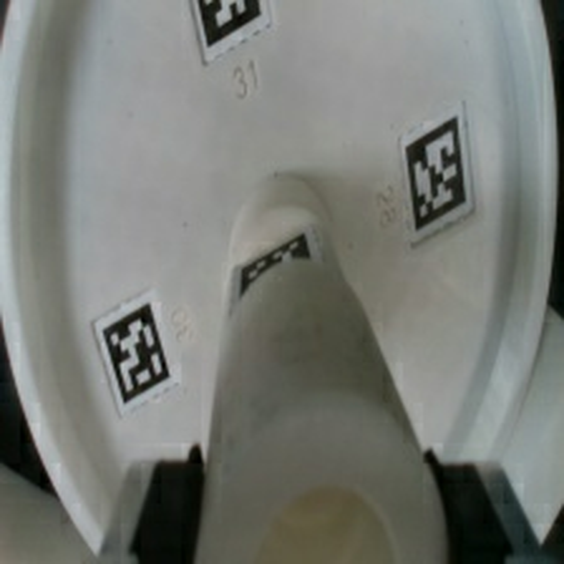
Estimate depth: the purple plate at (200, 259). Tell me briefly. I don't see the purple plate anywhere in the frame.
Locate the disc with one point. (152, 177)
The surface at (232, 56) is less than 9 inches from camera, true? Yes.
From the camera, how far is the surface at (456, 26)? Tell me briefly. The estimated depth of the surface at (456, 26) from the camera is 5.6 inches.
